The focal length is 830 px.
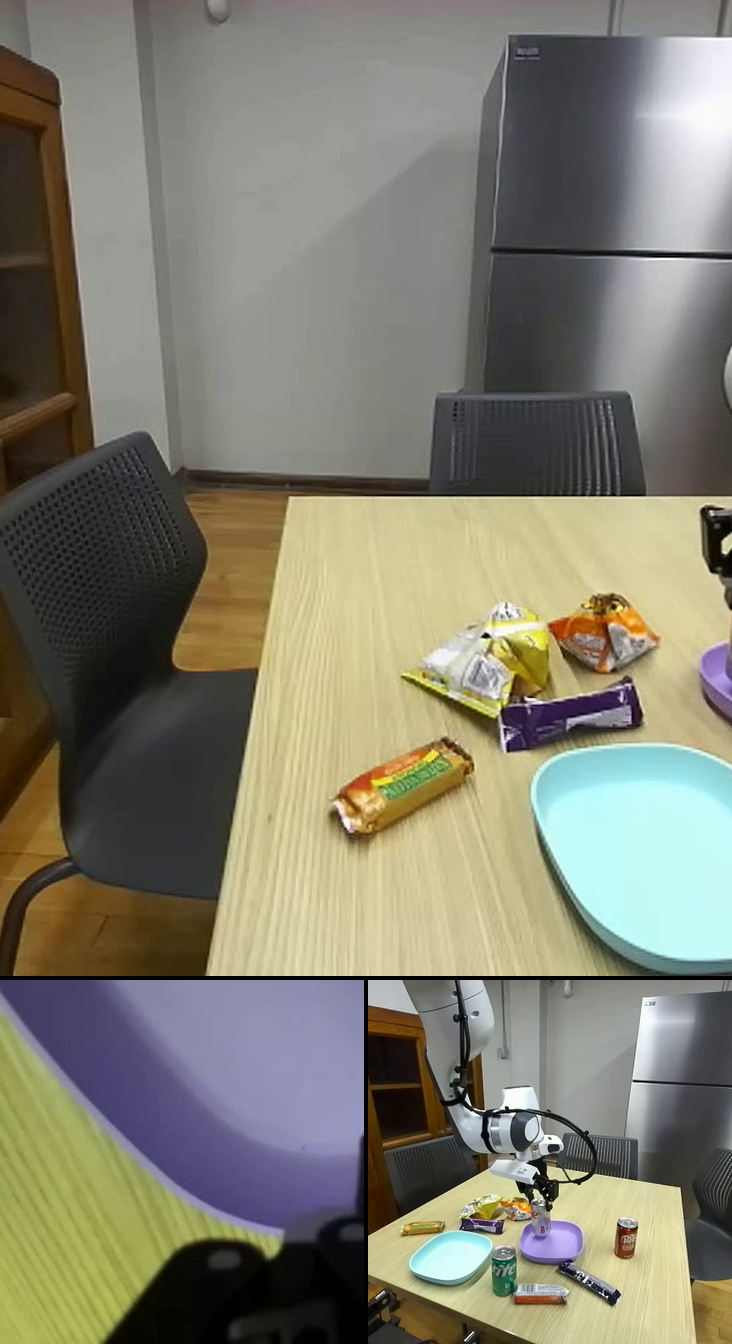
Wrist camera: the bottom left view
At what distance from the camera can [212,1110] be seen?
11.58 inches

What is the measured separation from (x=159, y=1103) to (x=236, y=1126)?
0.093 ft

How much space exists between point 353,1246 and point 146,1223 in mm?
224

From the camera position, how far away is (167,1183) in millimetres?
281

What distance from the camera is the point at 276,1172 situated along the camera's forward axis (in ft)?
0.959

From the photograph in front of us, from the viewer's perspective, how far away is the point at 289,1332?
0.374ft

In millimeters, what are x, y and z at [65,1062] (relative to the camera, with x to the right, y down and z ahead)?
(-34, -30, 266)

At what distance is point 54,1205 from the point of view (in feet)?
1.124

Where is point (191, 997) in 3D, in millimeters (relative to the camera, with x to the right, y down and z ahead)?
(3, -53, 272)

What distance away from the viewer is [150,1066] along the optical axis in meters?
0.285

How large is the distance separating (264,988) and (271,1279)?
0.530 ft

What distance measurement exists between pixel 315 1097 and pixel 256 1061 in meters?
0.024

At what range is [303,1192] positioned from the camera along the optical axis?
28.8 cm

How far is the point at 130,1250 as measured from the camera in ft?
1.137

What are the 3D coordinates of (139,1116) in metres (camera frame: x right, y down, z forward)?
(-0.013, -0.015, 0.280)

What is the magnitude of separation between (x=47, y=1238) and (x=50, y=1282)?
2.4 cm

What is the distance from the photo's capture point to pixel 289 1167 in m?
0.293
